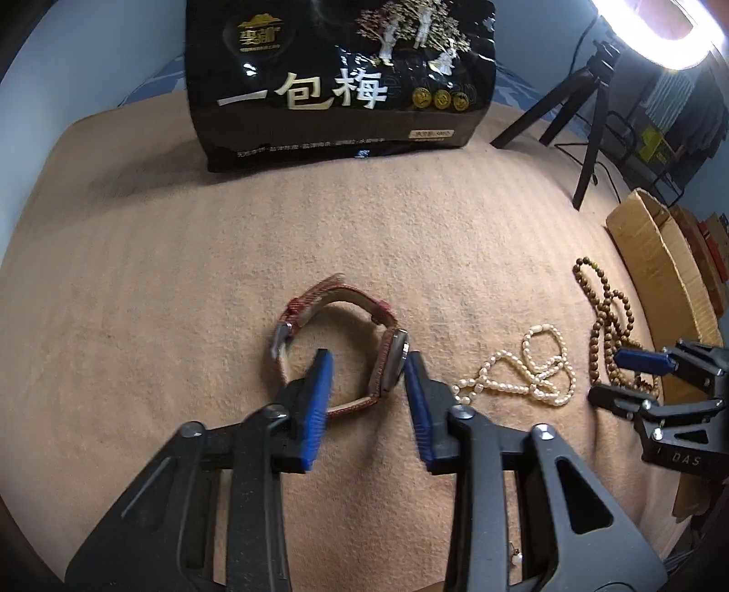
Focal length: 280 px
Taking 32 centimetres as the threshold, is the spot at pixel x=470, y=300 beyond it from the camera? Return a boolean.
false

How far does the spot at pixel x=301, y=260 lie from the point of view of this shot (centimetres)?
Somewhere near 15.0 centimetres.

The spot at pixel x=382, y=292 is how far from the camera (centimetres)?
14.9 centimetres from the camera.

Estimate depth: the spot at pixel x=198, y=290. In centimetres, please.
About 13.1 centimetres.

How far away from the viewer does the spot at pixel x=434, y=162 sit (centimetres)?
21.6 centimetres, roughly.

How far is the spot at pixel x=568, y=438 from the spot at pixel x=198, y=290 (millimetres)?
Estimated: 233 millimetres.

